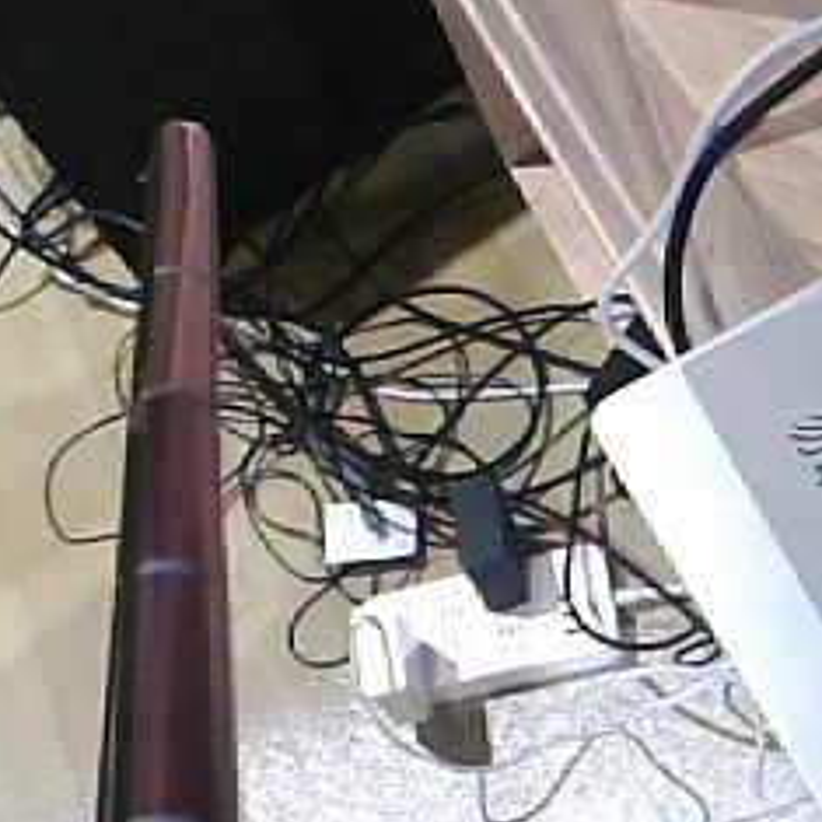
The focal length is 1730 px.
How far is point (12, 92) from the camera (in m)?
1.373
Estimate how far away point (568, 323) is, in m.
1.373
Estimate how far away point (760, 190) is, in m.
0.419
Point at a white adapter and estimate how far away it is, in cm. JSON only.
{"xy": [428, 652], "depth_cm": 126.5}
